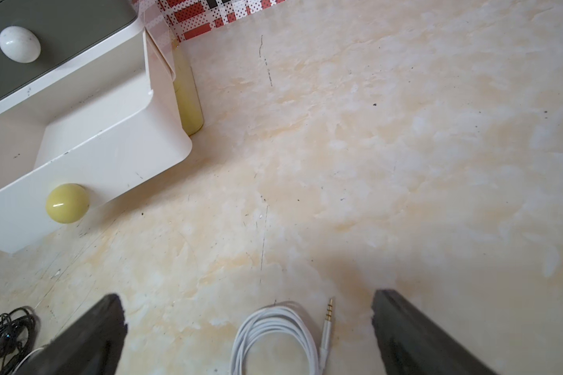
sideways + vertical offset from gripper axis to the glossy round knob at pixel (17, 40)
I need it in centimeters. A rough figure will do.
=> 20cm left and 7cm up
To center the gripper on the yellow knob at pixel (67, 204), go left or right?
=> left
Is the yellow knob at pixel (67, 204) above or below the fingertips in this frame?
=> above
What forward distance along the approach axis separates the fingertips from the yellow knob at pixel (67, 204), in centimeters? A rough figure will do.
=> 10cm
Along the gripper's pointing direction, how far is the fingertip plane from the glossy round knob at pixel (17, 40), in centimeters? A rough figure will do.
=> 19cm
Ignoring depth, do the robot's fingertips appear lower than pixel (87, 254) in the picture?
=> yes
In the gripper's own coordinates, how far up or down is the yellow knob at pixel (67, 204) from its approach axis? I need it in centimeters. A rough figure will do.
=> 3cm down
